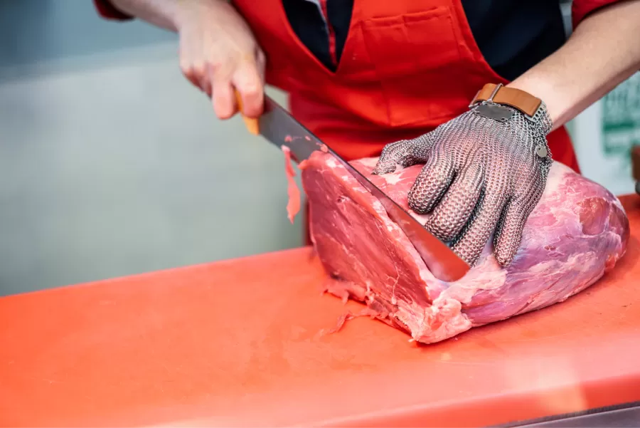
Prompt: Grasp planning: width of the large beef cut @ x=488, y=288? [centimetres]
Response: 19.0 cm

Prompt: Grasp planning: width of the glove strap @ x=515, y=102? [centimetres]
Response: 2.1 cm

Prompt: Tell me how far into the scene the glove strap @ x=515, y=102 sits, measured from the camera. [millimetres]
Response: 944 mm

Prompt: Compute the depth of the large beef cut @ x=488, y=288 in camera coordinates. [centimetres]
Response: 88.5 cm

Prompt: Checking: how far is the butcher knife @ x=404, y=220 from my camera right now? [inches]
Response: 35.0 in

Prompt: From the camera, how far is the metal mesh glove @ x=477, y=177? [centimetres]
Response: 86.7 cm

